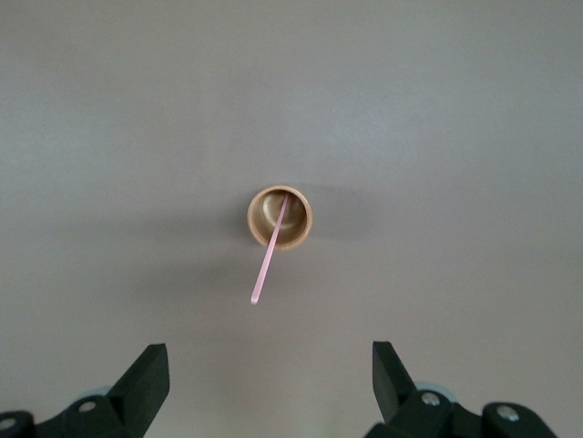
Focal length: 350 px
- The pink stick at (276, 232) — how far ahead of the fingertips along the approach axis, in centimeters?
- It's 29.6 cm.
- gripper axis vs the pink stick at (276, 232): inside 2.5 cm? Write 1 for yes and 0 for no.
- 1
